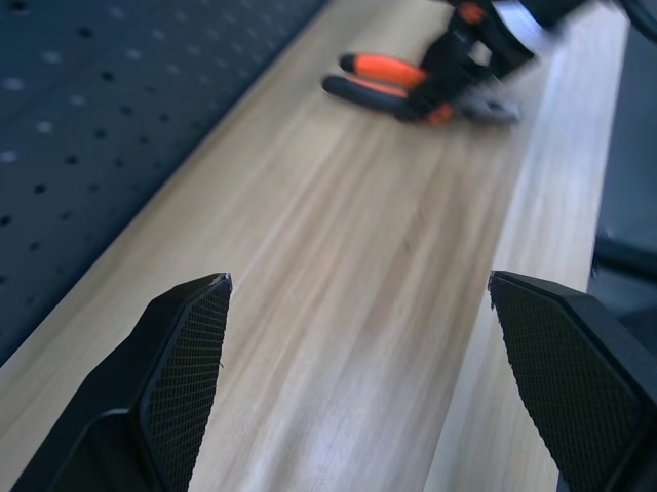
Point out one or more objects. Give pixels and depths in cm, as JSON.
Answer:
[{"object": "pliers", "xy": [395, 83], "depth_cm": 32.0}]

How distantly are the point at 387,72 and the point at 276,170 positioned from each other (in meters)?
0.121

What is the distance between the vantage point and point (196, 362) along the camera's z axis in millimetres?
77

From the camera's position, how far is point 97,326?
0.775 ft

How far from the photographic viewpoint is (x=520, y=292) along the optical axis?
0.091 meters

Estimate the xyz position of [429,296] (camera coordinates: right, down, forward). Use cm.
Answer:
(5.8, 2.8, 23.4)

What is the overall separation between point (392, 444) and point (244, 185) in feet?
0.630

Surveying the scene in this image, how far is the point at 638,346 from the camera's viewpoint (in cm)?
6.5

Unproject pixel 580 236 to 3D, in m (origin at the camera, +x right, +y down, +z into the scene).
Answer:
(0.158, -0.007, 0.251)

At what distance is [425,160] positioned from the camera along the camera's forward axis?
291 millimetres

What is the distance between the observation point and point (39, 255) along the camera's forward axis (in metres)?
0.228

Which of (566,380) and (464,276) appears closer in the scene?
(566,380)

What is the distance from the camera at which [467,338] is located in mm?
219

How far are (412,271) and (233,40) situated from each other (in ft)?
0.739

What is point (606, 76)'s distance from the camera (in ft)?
1.090

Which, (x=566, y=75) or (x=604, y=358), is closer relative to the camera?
(x=604, y=358)

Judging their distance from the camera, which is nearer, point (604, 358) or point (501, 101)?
point (604, 358)

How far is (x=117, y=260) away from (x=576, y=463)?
0.263 m
